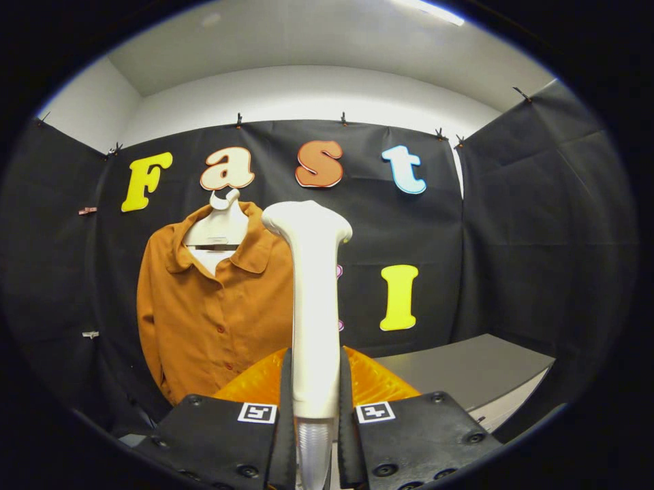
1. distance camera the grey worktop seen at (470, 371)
13.5in
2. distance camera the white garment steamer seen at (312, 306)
4.7in
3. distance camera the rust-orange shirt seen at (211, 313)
14.4in
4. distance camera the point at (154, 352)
12.8in
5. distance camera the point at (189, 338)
13.7in
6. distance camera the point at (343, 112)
38.0in
